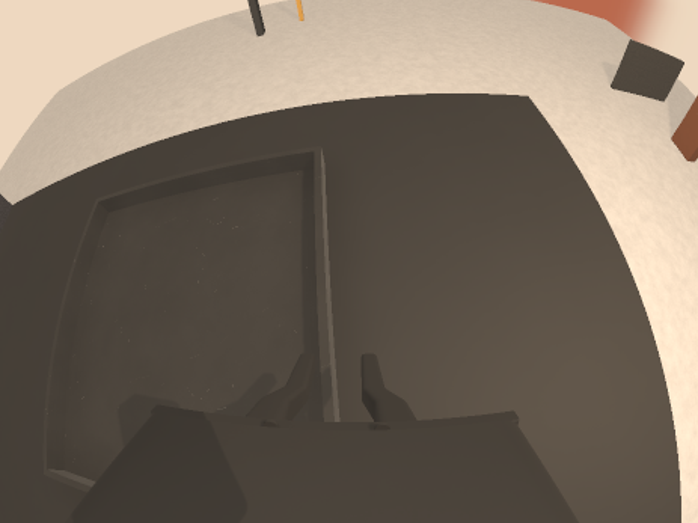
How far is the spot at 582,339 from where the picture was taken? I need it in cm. That's 19.6 cm.
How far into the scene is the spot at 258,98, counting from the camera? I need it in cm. The spot at 258,98 sits about 192.1 cm away.
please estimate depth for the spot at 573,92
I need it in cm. It's roughly 178.8 cm from the lens.
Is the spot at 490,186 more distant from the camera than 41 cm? no
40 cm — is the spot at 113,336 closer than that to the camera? yes
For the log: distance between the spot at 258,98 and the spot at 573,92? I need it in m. They're about 2.250 m apart.
